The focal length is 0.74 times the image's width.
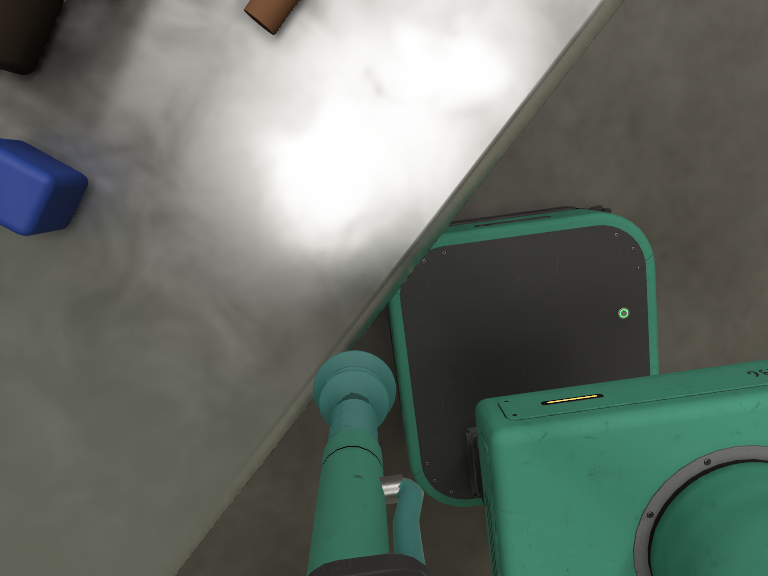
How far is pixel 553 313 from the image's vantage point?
1.057 metres

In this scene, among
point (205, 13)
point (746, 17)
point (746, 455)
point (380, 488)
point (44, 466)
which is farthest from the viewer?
point (746, 17)

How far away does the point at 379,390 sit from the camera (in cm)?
21.3

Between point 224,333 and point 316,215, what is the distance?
0.102 meters

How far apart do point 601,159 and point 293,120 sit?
1.063 meters

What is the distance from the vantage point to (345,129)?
366 millimetres

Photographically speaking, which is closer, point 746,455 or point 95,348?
point 95,348

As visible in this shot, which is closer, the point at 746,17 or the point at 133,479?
the point at 133,479

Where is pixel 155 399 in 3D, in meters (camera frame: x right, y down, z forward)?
(-0.157, 0.077, 0.396)

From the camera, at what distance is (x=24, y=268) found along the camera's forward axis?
375 millimetres

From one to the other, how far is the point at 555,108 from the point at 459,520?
39.26 inches

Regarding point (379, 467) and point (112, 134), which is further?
point (112, 134)

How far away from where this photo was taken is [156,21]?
0.349m

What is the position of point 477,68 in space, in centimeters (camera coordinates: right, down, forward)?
(5.9, -13.8, 36.2)

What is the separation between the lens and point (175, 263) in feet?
1.241

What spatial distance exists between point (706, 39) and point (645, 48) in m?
0.132

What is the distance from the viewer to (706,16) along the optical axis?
121.5 cm

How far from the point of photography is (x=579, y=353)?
42.29 inches

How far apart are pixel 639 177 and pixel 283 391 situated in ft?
3.704

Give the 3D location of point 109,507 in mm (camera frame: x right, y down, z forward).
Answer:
(-196, 157, 410)

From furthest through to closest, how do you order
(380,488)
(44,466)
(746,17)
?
(746,17) > (44,466) > (380,488)

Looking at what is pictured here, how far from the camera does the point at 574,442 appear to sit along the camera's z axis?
1.482 ft

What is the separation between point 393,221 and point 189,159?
136 millimetres
